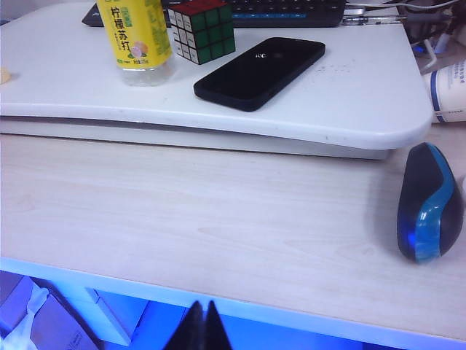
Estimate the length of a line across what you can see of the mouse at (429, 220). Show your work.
True size ≈ 8.6 cm
Endpoints: (426, 261), (435, 146)
Size in pixels = √((435 − 426)² + (261 − 146)²) = 115 px
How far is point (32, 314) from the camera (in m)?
0.69
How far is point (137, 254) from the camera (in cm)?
27.6
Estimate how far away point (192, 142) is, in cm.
36.9
